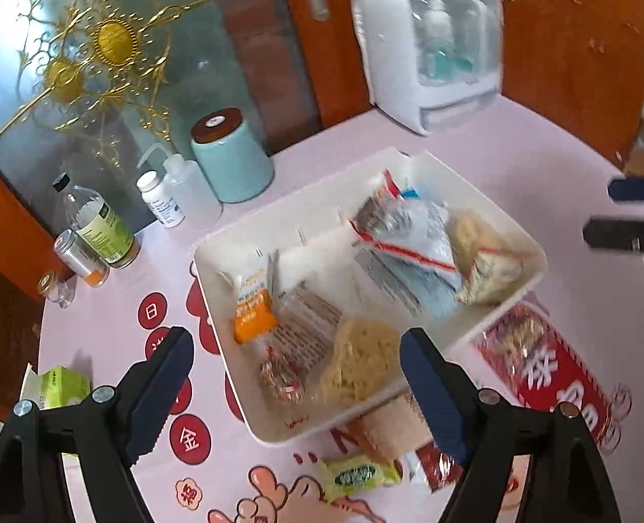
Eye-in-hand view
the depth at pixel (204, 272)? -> 33.0 cm
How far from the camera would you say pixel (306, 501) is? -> 23.7 cm
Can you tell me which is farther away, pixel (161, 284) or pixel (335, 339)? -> pixel (161, 284)
